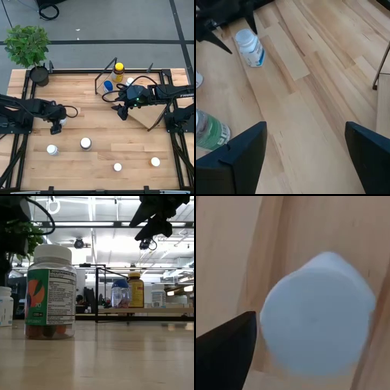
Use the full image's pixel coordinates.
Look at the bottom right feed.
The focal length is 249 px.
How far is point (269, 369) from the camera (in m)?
0.176
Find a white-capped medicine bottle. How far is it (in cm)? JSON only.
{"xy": [317, 315], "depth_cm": 8.6}
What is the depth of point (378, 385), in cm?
17.4
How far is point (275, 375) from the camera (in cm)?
17.6
